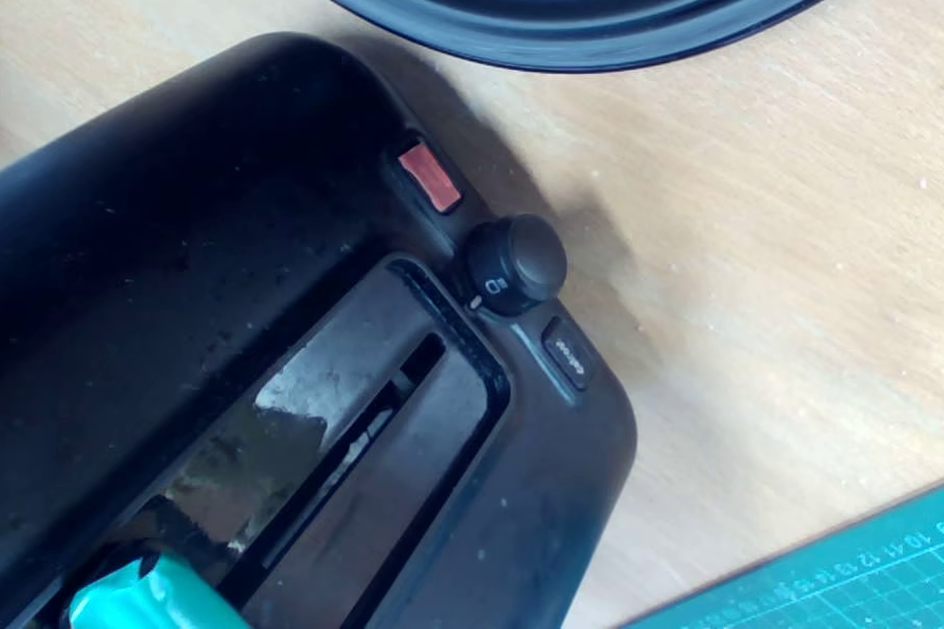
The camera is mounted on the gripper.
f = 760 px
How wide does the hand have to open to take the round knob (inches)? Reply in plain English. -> I'd estimate 1.5 inches.
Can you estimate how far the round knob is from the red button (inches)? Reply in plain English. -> They're about 1.9 inches apart.
